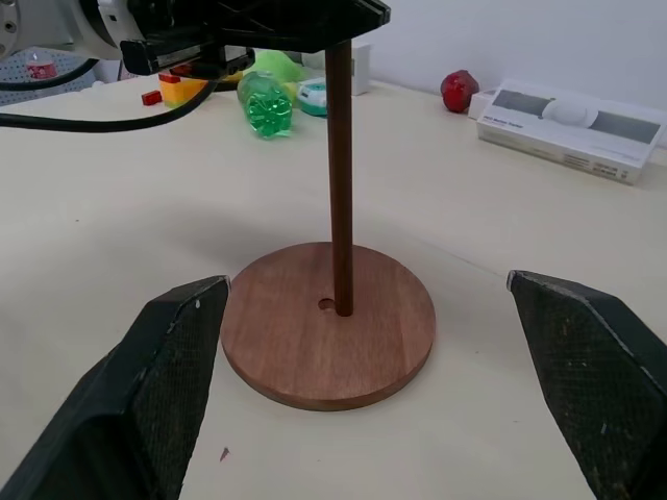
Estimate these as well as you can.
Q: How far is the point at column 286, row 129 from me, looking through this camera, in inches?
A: 20.7 in.
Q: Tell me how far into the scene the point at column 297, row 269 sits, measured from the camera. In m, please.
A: 0.295 m.
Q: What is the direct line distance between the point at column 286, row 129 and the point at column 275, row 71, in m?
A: 0.164 m.
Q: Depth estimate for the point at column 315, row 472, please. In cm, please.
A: 19.3 cm.
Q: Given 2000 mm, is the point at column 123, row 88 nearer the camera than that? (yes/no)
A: Yes.
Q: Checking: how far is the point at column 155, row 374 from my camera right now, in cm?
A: 6.3 cm.
